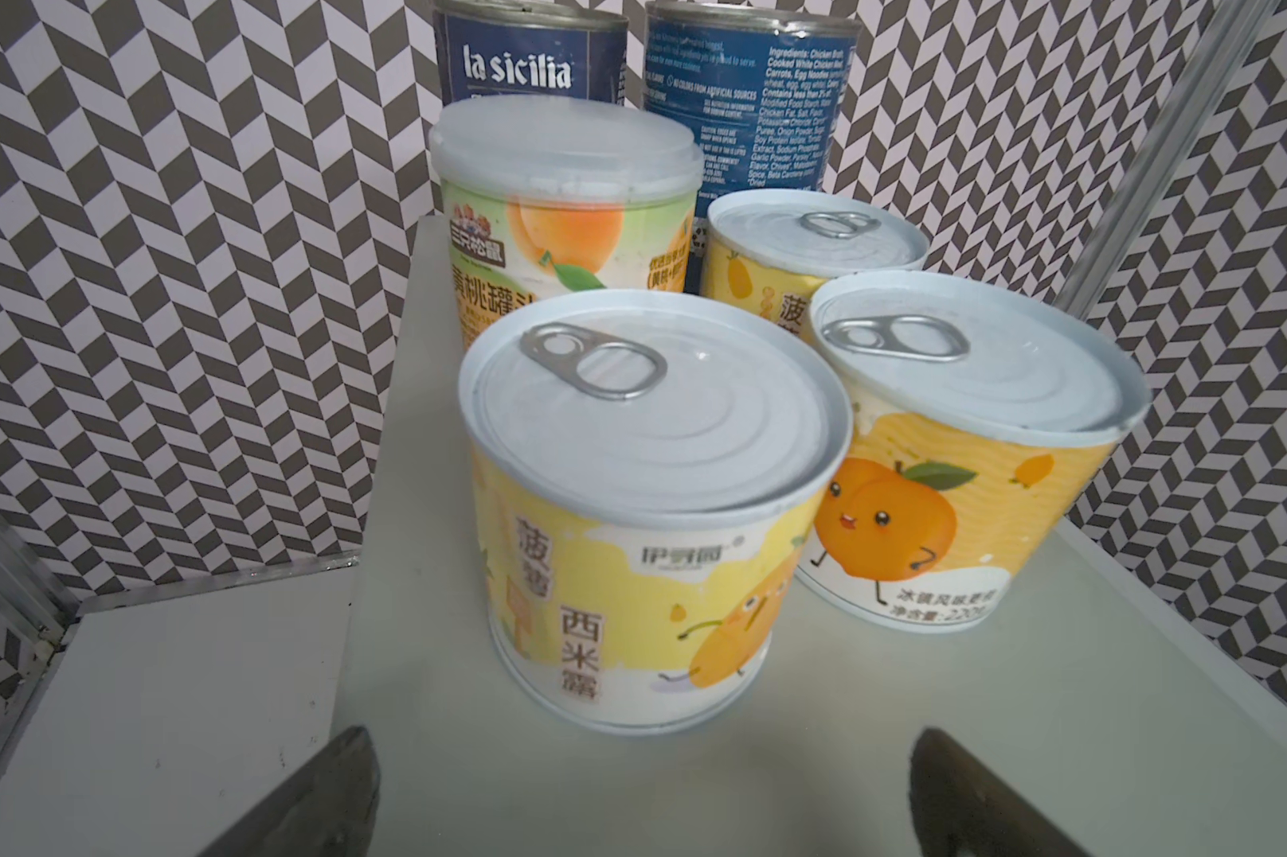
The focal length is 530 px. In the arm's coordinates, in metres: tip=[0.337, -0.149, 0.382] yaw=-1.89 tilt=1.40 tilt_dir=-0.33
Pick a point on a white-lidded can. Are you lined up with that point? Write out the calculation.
White-lidded can: at (662, 424)
Spot straight below the gripper: (625, 813)
Gap right in the picture ≈ 0.003 m
Gap up in the picture ≈ 0.037 m
Picture right, in the arm's axes = (cos(yaw), sin(yaw)) = (cos(-1.89), sin(-1.89)) = (-0.314, -0.949)
Picture up, in the arm's axes = (-sin(yaw), cos(yaw)) = (0.949, -0.314)
Move = gap right × picture right + gap up × picture up = 0.003 × (-0.314, -0.949) + 0.037 × (0.949, -0.314) = (0.034, -0.014) m
New position = tip + move = (0.337, -0.149) + (0.034, -0.014) = (0.371, -0.163) m
Length of the move = √(0.034² + (-0.014)²) = 0.037 m
Lined up (within 0.02 m)? 0.037 ≥ 0.02, so no
